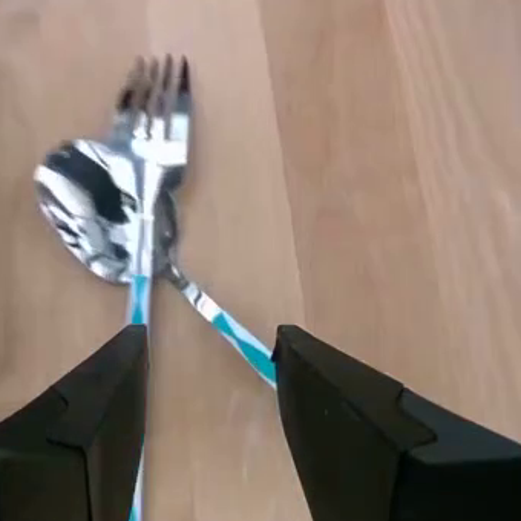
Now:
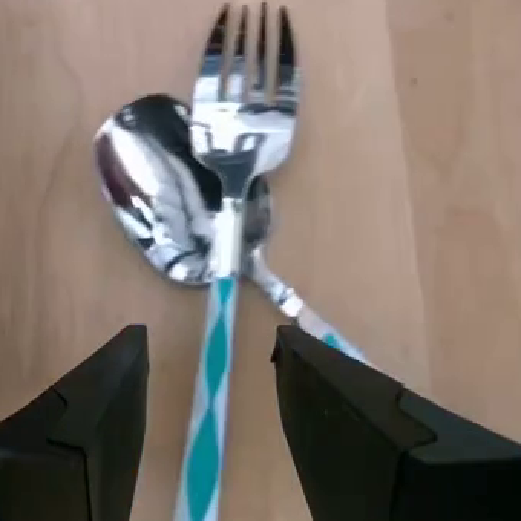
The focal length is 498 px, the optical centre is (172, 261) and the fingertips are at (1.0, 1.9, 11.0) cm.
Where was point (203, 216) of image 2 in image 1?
[116, 228]
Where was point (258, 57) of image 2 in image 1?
[159, 100]
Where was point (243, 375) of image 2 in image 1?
[162, 356]
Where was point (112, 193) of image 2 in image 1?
[52, 214]
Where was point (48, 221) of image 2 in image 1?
[10, 239]
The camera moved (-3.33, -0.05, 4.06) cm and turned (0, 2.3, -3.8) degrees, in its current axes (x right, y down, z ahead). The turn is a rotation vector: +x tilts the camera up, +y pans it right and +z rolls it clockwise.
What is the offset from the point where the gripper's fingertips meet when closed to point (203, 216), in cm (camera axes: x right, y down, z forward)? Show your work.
Match in image 1: (116, 228)
Lens distortion: small
With the camera's turn undone = (116, 228) rotated by (0, -2.3, 3.8) degrees = (98, 224)
Parallax in x = 98 - 203 = -105 px
Pixels from centre = 98 - 172 = -74 px
Depth = (focal length * move right - pixels from centre * move ahead) / parallax = (498 * (-3.33) - (-74) * 4.06) / (-105) = (-1658.34 - (-300.44)) / (-105) = -1357.9 / (-105) = 12.9 cm
Right of the camera = (x - centre x) * depth / focal length = (203 - 172) * 12.9 / 498 = 0.8 cm
Down from the camera = (y - centre y) * depth / focal length = (216 - 261) * 12.9 / 498 = -1.2 cm
From the fingertips = (right, down, depth) - fingertips = (0.8, -1.2, 12.9) - (1.0, 1.9, 11.0) = (-0.2, -3.1, 1.9) cm
Between the fingers? no
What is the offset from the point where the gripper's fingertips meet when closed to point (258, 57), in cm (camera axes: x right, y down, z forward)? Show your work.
Match in image 1: (159, 100)
Lens distortion: small
With the camera's turn undone = (159, 100) rotated by (0, -2.3, 3.8) degrees = (150, 99)
Parallax in x = 150 - 258 = -108 px
Pixels from centre = 150 - 172 = -22 px
Depth = (focal length * move right - pixels from centre * move ahead) / parallax = (498 * (-3.33) - (-22) * 4.06) / (-108) = (-1658.34 - (-89.32)) / (-108) = -1569.02 / (-108) = 14.5 cm
Right of the camera = (x - centre x) * depth / focal length = (258 - 172) * 14.5 / 498 = 2.5 cm
Down from the camera = (y - centre y) * depth / focal length = (57 - 261) * 14.5 / 498 = -5.9 cm
From the fingertips = (right, down, depth) - fingertips = (2.5, -5.9, 14.5) - (1.0, 1.9, 11.0) = (1.5, -7.8, 3.5) cm
Between the fingers? no
